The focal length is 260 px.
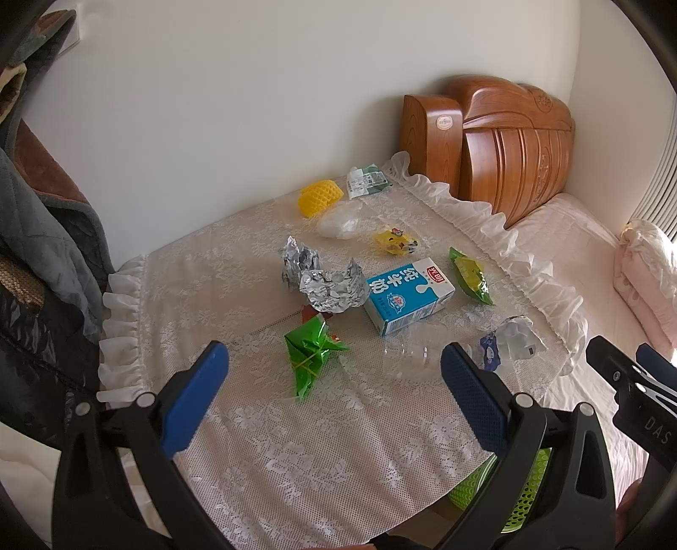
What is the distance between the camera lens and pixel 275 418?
25.7 centimetres

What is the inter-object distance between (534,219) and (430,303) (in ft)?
3.578

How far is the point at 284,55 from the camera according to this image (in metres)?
0.343

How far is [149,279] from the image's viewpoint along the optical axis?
402mm

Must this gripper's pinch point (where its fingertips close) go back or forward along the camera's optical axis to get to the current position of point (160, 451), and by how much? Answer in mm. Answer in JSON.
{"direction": "back", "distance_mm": 86}

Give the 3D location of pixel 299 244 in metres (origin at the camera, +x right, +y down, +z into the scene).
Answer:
(-0.057, -0.053, 0.433)

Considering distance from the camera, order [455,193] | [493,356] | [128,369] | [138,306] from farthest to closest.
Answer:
[455,193]
[138,306]
[128,369]
[493,356]

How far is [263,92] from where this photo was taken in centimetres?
37.9

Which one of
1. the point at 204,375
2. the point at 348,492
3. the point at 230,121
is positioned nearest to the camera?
the point at 204,375

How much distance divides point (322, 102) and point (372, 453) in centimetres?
58.1

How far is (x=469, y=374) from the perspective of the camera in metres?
0.083

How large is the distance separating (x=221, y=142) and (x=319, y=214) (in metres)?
0.236

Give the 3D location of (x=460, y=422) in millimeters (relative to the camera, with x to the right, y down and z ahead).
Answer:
(145, 167, 238)

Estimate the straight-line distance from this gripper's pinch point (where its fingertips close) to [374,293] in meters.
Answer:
0.182

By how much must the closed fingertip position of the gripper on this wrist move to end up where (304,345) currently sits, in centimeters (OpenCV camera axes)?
(-3.0, 3.8, 13.9)

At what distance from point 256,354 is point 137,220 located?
14.66 inches

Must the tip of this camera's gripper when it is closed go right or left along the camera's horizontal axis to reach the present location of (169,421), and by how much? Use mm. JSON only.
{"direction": "left", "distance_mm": 49}

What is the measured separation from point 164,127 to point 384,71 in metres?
0.462

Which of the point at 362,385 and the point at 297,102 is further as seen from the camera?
the point at 297,102

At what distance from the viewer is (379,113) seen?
50.5 cm

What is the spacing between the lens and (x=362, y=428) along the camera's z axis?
24.7cm

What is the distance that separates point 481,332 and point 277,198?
462 millimetres

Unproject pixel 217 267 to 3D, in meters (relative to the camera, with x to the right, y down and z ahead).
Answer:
(-0.196, -0.015, 0.410)

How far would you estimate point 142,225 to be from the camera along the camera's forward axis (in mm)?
414

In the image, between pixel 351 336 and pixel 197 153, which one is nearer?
pixel 351 336

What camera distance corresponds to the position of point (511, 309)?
12.62 inches
